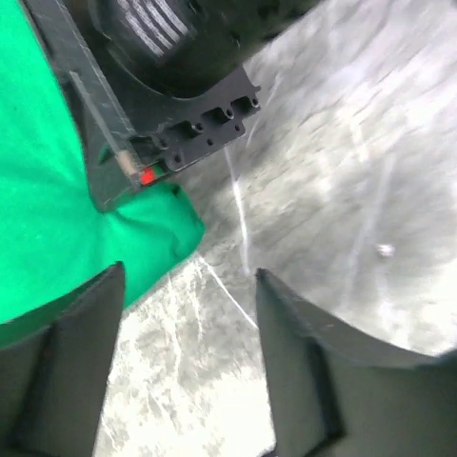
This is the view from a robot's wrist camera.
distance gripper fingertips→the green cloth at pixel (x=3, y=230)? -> 0.144 m from the fingertips.
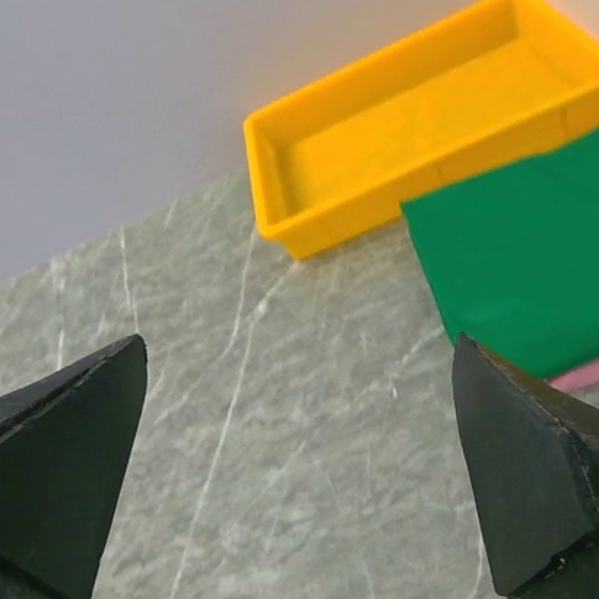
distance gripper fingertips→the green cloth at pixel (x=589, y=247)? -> 0.353 m from the fingertips.
